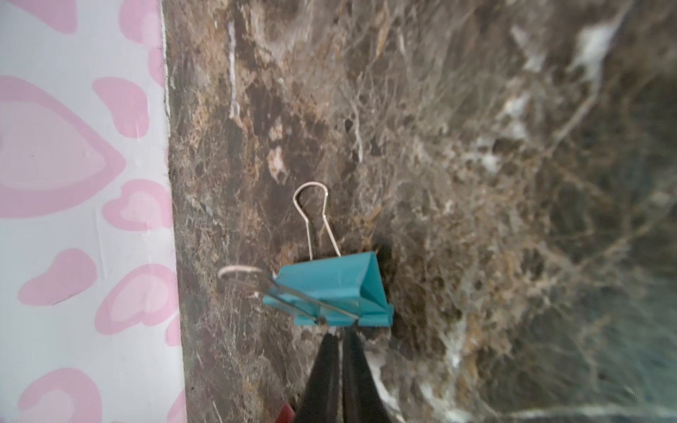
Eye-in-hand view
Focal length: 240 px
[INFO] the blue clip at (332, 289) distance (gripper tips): 2.7 cm
